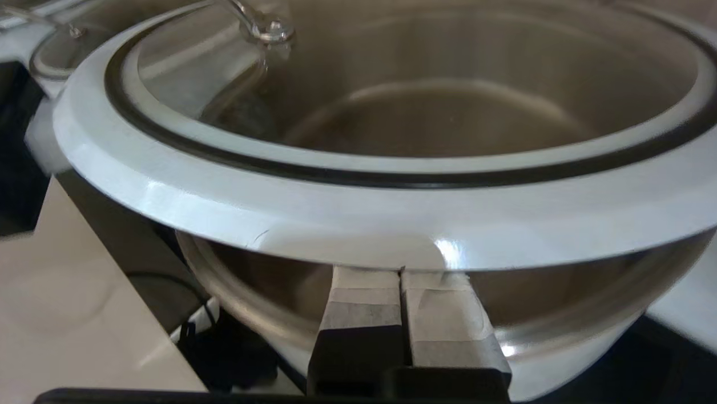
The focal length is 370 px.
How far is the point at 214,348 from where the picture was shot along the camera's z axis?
26.8 cm

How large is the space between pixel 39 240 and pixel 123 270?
0.134 m

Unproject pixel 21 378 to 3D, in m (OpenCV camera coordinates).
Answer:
(-0.263, 0.137, 0.280)

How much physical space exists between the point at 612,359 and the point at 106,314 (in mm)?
376

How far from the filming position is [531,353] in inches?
4.75

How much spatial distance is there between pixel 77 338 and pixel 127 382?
7.4 cm

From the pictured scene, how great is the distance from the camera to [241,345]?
0.862 feet

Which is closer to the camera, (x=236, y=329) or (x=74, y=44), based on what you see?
(x=236, y=329)

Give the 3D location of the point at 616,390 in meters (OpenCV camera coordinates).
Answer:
(0.143, 0.105, 0.197)

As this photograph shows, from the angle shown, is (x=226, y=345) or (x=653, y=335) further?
(x=226, y=345)

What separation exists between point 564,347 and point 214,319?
0.247 meters

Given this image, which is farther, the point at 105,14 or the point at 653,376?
the point at 105,14

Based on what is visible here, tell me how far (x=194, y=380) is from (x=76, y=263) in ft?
0.657

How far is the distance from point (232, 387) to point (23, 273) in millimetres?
275

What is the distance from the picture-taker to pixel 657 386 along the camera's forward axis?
194mm

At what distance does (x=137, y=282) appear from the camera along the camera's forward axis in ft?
1.069

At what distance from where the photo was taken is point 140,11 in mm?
546

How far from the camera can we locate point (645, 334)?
21.1 cm

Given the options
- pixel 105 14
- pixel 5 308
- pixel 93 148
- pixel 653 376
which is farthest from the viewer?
pixel 105 14

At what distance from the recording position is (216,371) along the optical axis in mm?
257

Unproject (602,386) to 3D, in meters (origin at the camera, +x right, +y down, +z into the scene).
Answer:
(0.137, 0.103, 0.200)

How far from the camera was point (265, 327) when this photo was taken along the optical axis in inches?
5.61

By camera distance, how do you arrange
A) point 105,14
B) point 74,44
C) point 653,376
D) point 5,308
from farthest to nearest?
point 105,14 > point 74,44 > point 5,308 > point 653,376
